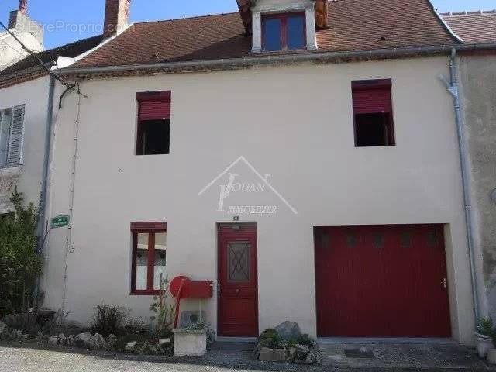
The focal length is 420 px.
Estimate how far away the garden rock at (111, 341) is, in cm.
734.0
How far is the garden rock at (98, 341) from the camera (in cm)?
731.6
